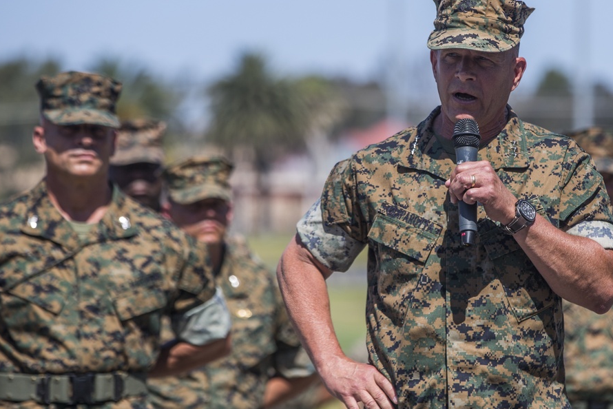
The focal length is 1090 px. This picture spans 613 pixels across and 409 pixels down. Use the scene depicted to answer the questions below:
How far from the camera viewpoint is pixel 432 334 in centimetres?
356

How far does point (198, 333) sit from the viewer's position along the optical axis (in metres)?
5.48

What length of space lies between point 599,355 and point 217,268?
2.36m

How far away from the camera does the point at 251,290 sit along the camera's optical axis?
676 centimetres

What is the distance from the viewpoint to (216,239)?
669 centimetres

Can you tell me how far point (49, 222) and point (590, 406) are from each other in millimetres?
3376

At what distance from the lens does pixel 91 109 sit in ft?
17.7

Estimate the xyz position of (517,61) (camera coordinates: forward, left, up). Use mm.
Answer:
(3715, -717, 486)

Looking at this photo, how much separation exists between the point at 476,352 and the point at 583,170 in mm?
706

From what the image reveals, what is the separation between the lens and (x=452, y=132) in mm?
3681

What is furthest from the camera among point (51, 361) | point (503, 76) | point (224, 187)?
point (224, 187)

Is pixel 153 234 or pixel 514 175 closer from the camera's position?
pixel 514 175

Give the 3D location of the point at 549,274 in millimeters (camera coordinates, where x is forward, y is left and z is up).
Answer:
(3394, -754, -217)

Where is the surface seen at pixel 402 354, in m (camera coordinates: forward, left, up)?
(3.60, -0.32, -0.49)

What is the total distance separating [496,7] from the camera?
3.65 meters

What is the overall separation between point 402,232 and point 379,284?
0.20 m

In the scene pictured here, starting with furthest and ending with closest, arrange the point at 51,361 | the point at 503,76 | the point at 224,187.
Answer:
1. the point at 224,187
2. the point at 51,361
3. the point at 503,76

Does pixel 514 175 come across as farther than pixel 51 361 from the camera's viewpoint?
No

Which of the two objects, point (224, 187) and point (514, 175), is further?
point (224, 187)

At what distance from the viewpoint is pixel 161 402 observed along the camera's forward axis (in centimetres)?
630

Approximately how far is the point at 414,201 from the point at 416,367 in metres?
0.55

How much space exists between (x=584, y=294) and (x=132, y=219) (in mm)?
2533

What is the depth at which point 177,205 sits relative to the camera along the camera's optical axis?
683 centimetres
